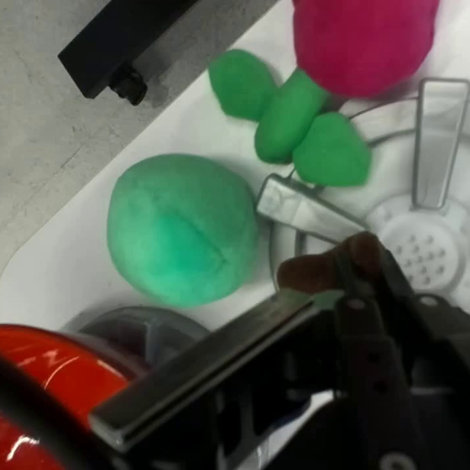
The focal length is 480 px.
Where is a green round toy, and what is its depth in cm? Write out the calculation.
Position in the image: (181, 214)
Endpoints: (182, 154), (182, 306)
Span in pixels = 306 - 154 = 152 px
Real span ≈ 6.2 cm
Depth = focal length · real span / span in pixels = 480 · 6.2 / 152 = 19.6 cm
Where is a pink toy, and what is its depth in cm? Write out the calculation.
Position in the image: (361, 38)
Endpoints: (295, 48), (429, 48)
Span in pixels = 429 - 295 = 134 px
Real span ≈ 4.9 cm
Depth = focal length · real span / span in pixels = 480 · 4.9 / 134 = 17.6 cm
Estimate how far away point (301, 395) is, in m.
0.117
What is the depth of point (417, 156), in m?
0.185
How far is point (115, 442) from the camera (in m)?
0.078
